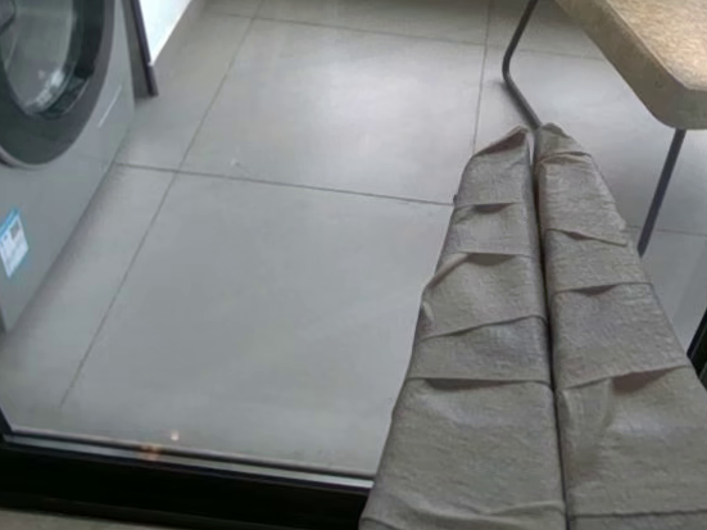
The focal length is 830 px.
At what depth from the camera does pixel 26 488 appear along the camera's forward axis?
3.964ft

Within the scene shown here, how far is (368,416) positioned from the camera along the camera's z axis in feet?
4.127

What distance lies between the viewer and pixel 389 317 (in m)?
1.376

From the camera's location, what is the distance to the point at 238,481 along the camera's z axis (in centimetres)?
115.8
